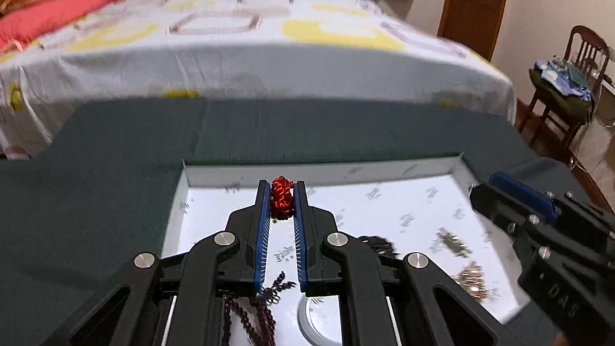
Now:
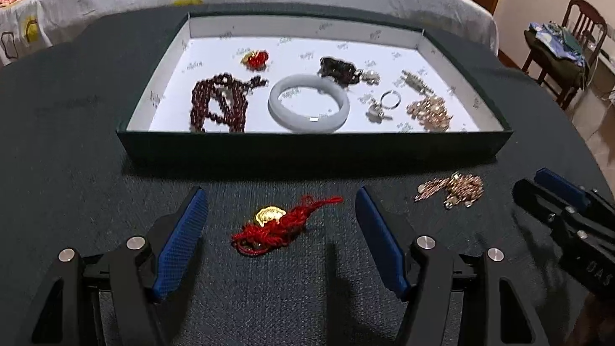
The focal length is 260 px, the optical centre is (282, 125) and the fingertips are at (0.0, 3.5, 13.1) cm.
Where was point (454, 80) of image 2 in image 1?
[491, 224]
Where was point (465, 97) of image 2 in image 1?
[500, 243]
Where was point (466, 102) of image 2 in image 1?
[501, 250]
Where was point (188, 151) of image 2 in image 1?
out of view
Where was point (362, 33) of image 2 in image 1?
[395, 172]
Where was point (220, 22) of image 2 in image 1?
[226, 173]
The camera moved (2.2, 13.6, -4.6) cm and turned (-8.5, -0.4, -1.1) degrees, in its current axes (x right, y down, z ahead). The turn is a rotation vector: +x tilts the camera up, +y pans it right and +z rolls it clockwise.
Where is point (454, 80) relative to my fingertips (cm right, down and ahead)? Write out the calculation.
Same point in image 1: (491, 224)
Lens distortion: too large to triangulate
Depth ~ 25.8 cm
Right of the camera ~ 20.7 cm
Down from the camera ~ -5.5 cm
Offset = (right, down, depth) - fingertips = (20.7, -5.5, 25.8) - (0.0, 3.5, 13.1) = (20.7, -9.0, 12.7) cm
Between the fingers? no
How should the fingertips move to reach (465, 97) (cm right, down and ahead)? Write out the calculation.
Same point in image 1: (500, 243)
Lens distortion: too large to triangulate
Depth ~ 24.1 cm
Right of the camera ~ 20.9 cm
Down from the camera ~ -3.2 cm
Offset = (right, down, depth) - fingertips = (20.9, -3.2, 24.1) - (0.0, 3.5, 13.1) = (20.9, -6.7, 11.0) cm
Between the fingers? no
